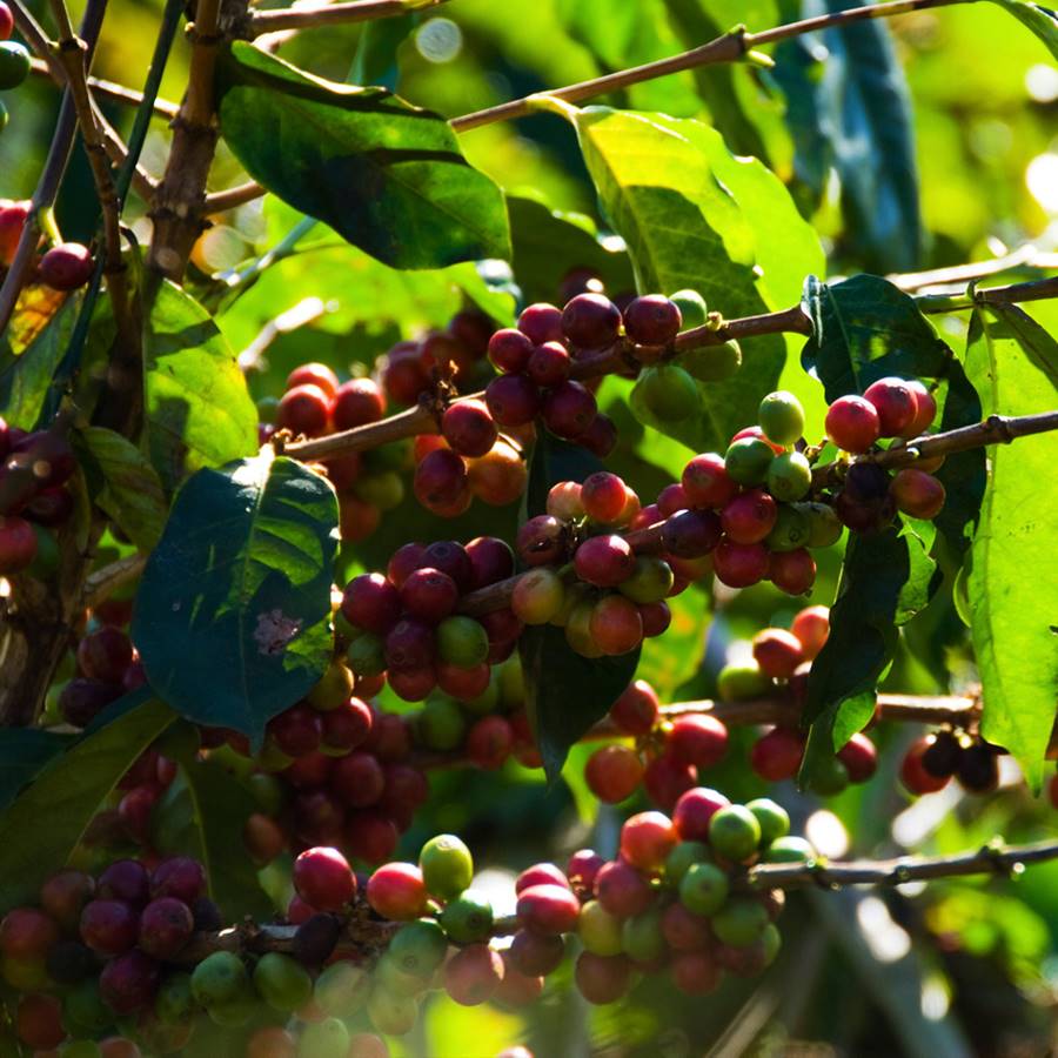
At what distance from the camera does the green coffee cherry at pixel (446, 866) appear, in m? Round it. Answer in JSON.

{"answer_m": 0.61}

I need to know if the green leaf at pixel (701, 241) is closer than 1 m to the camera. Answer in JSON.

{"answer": true}

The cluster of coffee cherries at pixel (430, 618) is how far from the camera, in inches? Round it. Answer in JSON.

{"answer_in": 24}

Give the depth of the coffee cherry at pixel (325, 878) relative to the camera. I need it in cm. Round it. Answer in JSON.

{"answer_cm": 61}

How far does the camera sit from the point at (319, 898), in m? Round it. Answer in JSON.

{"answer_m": 0.61}

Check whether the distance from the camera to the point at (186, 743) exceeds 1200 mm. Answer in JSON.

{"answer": false}

